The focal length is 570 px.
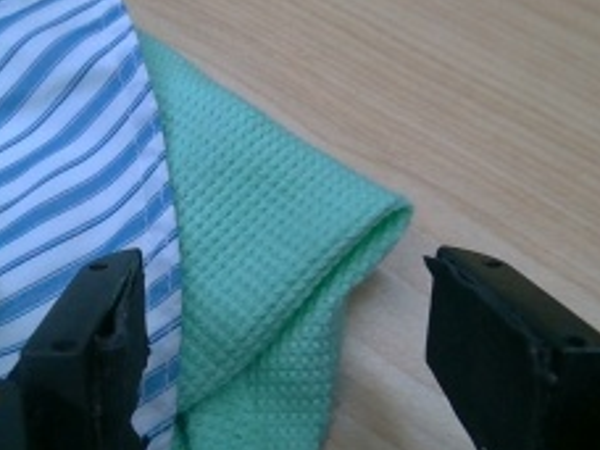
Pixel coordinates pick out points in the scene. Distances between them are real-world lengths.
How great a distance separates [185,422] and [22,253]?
45mm

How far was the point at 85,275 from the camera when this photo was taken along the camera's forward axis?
0.09 m

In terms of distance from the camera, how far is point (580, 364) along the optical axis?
0.221 ft

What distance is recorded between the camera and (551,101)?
170 mm

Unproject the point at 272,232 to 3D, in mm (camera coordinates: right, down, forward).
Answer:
(-6, 2, 110)

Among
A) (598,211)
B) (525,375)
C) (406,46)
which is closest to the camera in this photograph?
(525,375)

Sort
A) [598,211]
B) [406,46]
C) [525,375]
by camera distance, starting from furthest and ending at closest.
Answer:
[406,46] > [598,211] > [525,375]

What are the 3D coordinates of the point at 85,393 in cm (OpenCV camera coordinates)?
(-2.6, 2.0, 6.5)

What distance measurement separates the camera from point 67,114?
0.410 feet

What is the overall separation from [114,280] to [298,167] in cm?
5.0

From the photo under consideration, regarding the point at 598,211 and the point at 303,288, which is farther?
the point at 598,211

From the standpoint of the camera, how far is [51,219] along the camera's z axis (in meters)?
0.11

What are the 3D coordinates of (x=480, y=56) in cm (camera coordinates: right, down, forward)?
(5.2, -4.9, 17.7)

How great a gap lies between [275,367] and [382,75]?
0.10m

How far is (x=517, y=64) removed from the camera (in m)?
0.18

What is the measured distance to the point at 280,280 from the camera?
103 mm

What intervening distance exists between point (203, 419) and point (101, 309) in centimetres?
3.3

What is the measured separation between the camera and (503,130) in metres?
0.16

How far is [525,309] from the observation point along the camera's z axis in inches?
3.01

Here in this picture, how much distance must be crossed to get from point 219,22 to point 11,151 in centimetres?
8.4

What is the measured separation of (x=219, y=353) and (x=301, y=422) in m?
0.02

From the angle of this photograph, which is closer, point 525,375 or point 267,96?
point 525,375

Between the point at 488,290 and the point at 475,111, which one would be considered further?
the point at 475,111
